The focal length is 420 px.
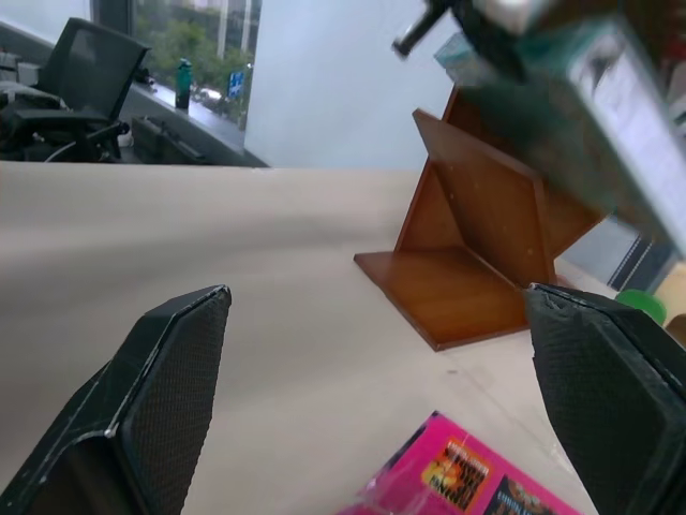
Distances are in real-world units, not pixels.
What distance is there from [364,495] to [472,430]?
0.12 m

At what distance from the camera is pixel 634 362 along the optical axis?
0.214 feet

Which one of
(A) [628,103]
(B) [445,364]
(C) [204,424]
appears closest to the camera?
(C) [204,424]

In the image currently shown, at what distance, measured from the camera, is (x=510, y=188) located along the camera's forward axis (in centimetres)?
35.3

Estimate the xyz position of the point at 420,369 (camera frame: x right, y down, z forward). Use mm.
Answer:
(71, 95, 359)

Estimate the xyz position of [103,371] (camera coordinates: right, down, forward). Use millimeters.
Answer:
(-37, 18, 67)

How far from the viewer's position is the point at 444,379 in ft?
1.16

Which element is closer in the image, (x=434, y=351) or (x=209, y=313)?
(x=209, y=313)

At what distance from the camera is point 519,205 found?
361 mm

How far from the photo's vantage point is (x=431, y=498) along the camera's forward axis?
23.7 centimetres

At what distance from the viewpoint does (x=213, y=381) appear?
0.09 meters

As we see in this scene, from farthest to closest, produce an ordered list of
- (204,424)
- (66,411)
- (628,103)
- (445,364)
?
(445,364) → (628,103) → (204,424) → (66,411)

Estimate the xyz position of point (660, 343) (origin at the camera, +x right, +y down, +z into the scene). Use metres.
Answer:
(0.052, 0.014, 0.068)

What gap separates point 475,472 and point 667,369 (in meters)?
0.23

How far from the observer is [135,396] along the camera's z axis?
61 mm

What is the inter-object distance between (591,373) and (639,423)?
1.2 centimetres

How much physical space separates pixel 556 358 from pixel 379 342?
0.30 m

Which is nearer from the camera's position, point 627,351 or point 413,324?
point 627,351

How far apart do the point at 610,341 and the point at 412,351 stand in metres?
0.32

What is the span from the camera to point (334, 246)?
51.2 centimetres

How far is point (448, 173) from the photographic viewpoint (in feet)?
1.46

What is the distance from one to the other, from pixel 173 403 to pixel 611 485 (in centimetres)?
7.3

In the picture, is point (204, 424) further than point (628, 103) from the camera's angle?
No
